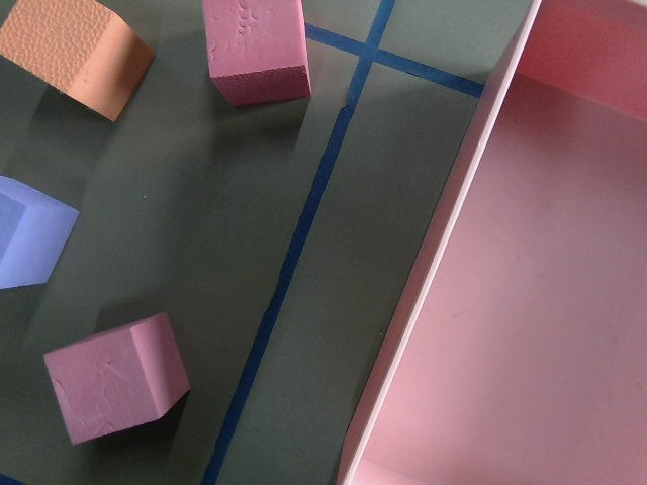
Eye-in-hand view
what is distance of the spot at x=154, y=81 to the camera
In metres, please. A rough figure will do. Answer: Somewhere near 0.35 m.
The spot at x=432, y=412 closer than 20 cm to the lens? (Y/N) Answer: N
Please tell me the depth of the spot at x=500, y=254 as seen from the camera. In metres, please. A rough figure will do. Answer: It's roughly 0.33 m from the lens.
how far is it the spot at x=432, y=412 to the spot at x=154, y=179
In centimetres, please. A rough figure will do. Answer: They're about 26 cm apart.
